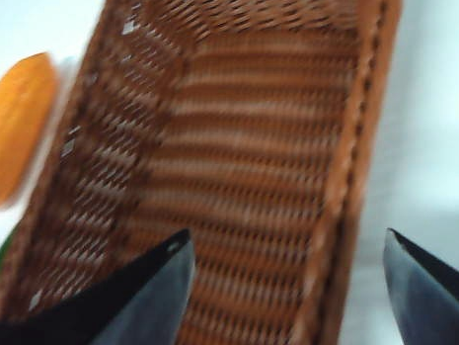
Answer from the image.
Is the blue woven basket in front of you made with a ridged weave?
The weave is ridged, but the basket is brown, not blue.

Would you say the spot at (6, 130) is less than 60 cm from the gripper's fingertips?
Yes

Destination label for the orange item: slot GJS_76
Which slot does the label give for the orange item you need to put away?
Slot GJS_76

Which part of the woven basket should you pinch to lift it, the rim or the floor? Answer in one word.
Rim

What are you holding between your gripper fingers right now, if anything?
Nothing, the fingers are open

